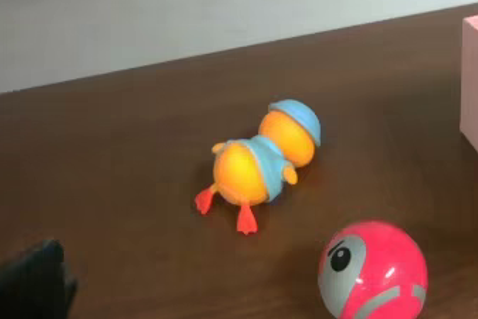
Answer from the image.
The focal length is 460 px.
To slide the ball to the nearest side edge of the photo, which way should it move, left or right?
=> Right
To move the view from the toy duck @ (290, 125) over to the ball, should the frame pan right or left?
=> Right
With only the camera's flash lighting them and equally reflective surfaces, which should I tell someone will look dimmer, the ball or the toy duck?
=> The toy duck
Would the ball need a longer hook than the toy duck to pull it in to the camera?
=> No
